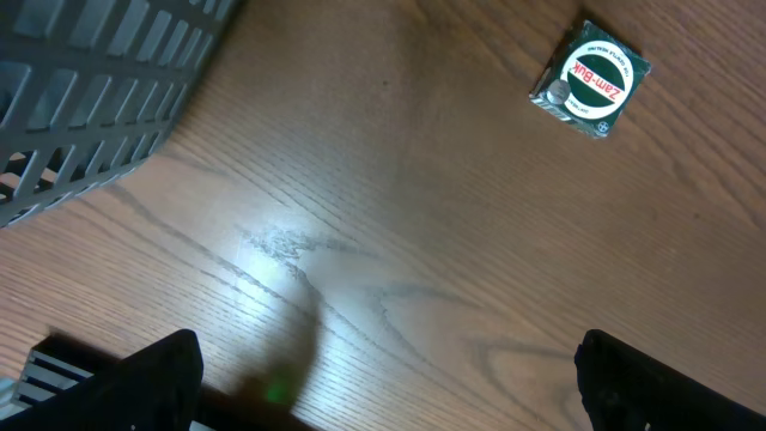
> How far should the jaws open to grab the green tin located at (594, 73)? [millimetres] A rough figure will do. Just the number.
65
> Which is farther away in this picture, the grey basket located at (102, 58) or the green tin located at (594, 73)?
green tin
